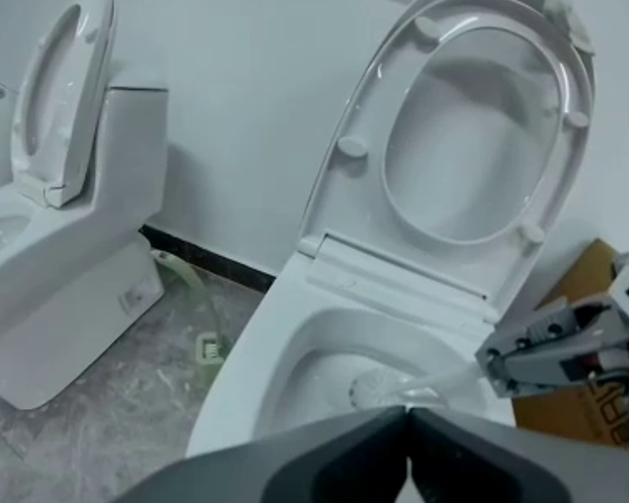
Do you think the spot at x=414, y=157 or the spot at x=514, y=467 is closer to the camera? Return JSON. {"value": "spot at x=514, y=467"}
I need the depth offset of the spot at x=532, y=171 relative to the spot at x=496, y=453, please. Answer in mm. Return JSON. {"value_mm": 242}
The spot at x=231, y=259: more than 2000 millimeters from the lens or not? Return JSON. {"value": false}
How far is the spot at x=414, y=157 located from the spot at x=231, y=259 (mm)? Return JSON. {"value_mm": 705}
